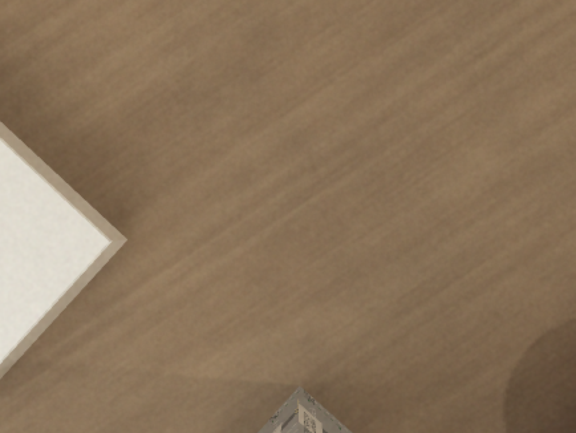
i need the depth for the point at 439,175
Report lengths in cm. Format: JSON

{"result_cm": 51.9}

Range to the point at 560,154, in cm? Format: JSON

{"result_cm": 51.9}

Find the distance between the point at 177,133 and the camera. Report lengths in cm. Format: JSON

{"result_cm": 52.1}

